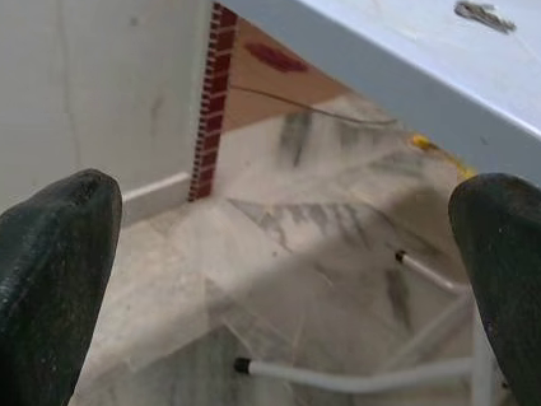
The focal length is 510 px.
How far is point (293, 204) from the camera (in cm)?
124.3
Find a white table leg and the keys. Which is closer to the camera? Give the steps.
White table leg: at (355, 379), depth ≈ 80.0 cm
Keys: at (483, 14), depth ≈ 41.9 cm
Compare the depths: 41.9 < 80.0
Closer: keys
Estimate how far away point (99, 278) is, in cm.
9.0
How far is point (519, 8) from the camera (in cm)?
45.6
